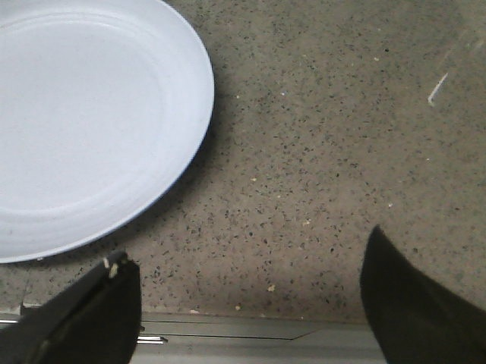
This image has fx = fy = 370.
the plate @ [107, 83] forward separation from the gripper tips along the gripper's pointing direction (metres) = 0.19
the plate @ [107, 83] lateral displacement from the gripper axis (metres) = left: 0.11
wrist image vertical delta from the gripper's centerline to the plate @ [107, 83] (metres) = up: 0.03
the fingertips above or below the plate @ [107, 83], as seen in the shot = below
